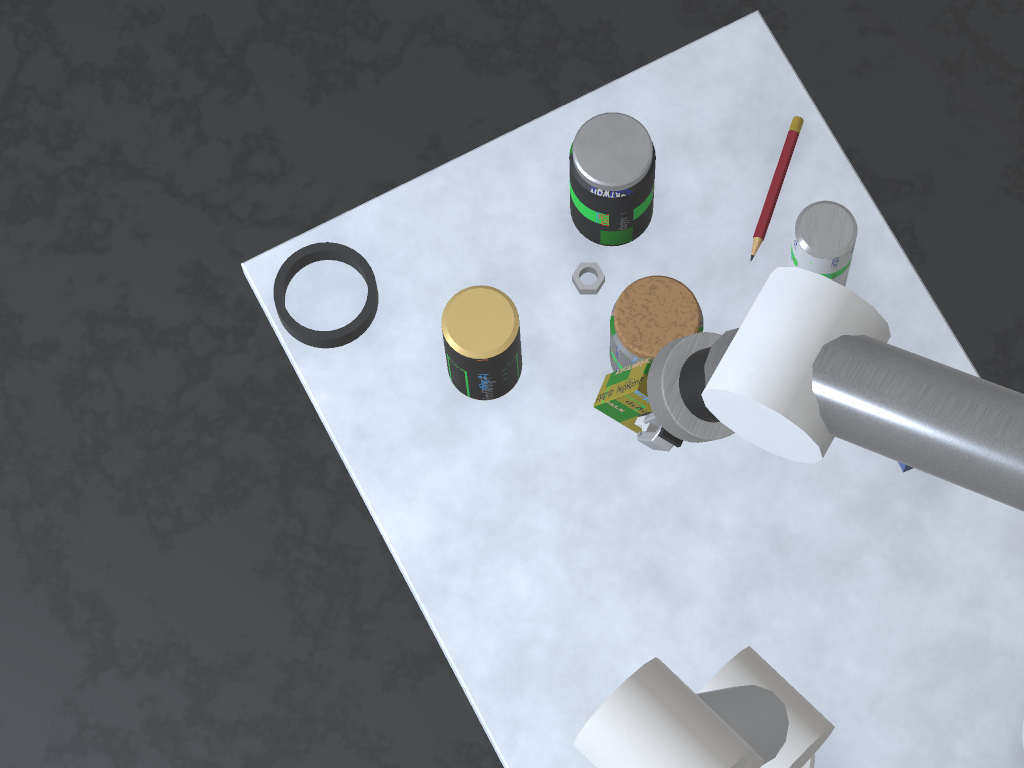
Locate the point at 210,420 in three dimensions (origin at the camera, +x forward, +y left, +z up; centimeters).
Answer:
(359.0, 36.2, -4.4)

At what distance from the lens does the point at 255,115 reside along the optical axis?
12.183 ft

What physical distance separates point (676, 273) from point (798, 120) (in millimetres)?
182

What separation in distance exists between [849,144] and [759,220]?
103.8 centimetres

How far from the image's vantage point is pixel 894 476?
2601 mm

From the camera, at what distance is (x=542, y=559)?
8.482 ft

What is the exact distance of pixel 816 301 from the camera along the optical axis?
2097 millimetres

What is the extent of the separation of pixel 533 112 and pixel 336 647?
0.716m

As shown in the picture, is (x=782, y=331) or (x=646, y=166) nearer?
(x=782, y=331)

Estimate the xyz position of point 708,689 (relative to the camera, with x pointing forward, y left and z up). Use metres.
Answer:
(2.343, -0.154, -0.239)

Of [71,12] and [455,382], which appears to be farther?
[71,12]

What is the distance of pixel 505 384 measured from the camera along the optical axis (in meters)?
2.604

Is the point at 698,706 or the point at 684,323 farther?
the point at 684,323

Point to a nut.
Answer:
(586, 269)

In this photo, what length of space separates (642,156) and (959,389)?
58.4cm

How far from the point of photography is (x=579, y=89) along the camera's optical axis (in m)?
3.713

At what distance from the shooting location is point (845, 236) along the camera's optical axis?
99.56 inches

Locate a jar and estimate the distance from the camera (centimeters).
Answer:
[612, 179], 254.1 centimeters

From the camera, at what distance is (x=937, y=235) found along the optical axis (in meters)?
3.640
